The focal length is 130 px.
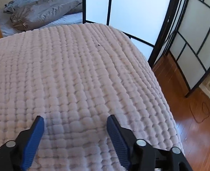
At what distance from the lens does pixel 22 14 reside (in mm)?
930

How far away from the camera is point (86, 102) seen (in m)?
0.134

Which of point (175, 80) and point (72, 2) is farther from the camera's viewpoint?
point (175, 80)

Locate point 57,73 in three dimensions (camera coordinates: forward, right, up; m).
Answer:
(0.151, -0.059, 0.015)

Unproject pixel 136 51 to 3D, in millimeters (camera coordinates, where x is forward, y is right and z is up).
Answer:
(199, 53, 54)

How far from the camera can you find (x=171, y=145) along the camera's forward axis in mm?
118

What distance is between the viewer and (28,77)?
140 mm

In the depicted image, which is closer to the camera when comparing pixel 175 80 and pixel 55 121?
pixel 55 121

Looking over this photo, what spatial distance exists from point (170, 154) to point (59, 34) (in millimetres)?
225

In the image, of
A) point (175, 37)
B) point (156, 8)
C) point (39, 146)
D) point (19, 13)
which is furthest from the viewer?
point (175, 37)

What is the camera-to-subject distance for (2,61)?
150 mm

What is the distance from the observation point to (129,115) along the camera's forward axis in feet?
0.433

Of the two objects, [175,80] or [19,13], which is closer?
[19,13]

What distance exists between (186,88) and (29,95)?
5.472 feet

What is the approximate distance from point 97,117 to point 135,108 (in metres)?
0.044

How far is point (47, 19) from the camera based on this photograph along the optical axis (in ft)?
3.103

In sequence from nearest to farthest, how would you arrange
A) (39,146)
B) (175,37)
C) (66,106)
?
(39,146), (66,106), (175,37)

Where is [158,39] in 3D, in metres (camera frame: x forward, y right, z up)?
(0.934, 0.450, 0.359)

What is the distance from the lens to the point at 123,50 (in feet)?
0.641

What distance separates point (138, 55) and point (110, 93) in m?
0.088

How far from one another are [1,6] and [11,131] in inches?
104.25

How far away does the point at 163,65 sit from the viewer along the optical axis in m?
1.544

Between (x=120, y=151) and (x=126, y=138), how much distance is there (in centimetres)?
1.0
